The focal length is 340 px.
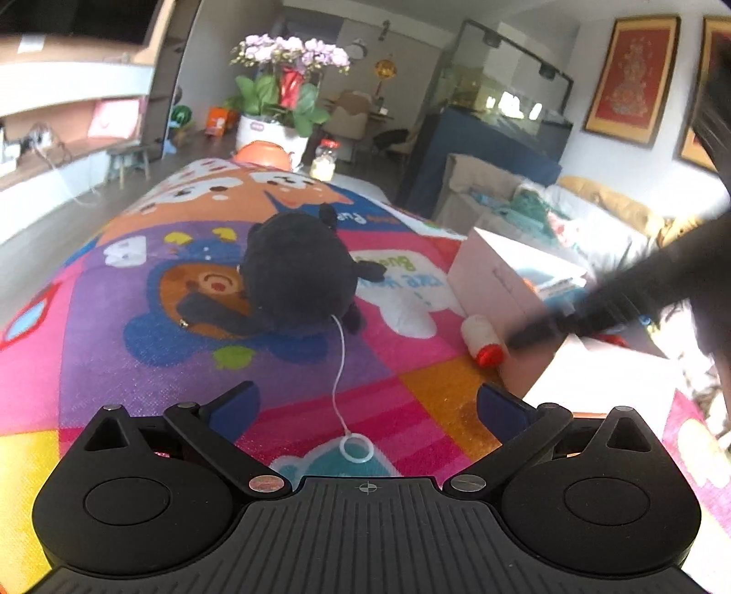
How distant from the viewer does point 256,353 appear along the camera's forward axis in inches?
7.41

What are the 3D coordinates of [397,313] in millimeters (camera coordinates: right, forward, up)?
(26, 282, -10)

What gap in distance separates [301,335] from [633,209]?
5.619 ft

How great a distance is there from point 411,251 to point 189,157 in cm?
272.3

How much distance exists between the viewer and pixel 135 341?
15.0 cm

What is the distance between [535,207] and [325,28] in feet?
15.832

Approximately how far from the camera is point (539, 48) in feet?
7.923

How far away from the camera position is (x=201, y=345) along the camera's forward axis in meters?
0.173

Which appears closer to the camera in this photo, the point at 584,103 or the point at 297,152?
the point at 297,152

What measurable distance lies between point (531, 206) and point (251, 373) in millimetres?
1585

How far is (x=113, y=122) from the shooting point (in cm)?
144.7

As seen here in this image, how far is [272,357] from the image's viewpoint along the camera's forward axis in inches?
7.55

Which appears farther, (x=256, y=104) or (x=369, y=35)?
(x=369, y=35)

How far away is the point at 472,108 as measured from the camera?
6.486ft

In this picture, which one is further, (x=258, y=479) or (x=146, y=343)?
(x=146, y=343)

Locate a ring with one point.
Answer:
[357, 448]

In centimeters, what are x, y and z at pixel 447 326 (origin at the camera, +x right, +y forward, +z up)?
(7.0, 29.0, -2.1)

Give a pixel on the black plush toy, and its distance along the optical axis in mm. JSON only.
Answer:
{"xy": [297, 278], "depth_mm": 190}

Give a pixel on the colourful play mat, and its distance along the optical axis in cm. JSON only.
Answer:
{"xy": [136, 365], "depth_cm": 13.9}

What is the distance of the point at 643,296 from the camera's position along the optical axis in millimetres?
153
